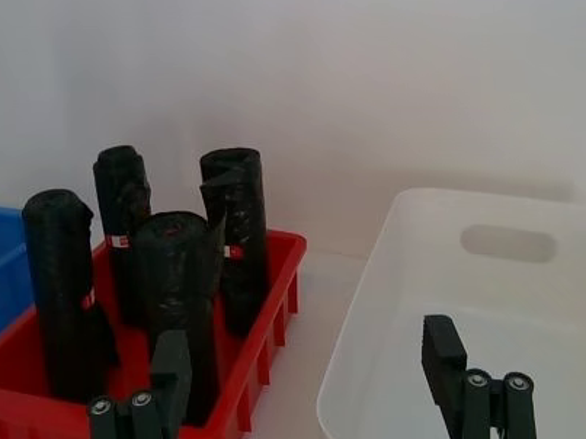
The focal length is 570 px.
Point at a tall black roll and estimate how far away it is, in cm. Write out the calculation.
Position in the image: (77, 336)
Endpoints: (35, 301), (92, 291)
Apparent span = √((92 − 35)² + (301 − 291)²) = 58 px
Real span ≈ 3.7 cm
Depth = focal length × real span ÷ apparent span = 570 × 3.7 ÷ 58 = 36.4 cm
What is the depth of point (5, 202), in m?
0.73
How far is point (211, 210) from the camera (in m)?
0.44
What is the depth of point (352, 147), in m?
0.58
